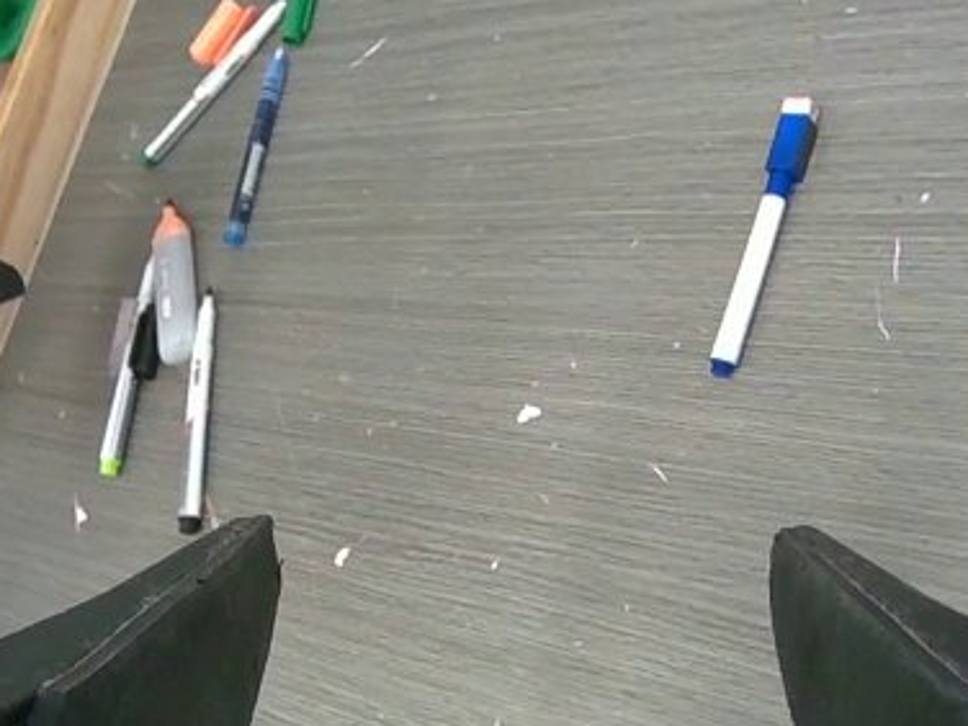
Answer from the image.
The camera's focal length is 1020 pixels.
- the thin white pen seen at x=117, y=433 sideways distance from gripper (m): left: 0.220
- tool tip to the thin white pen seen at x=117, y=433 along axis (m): 0.257
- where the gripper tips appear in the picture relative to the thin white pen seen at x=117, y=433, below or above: below
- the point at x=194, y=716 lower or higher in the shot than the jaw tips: lower
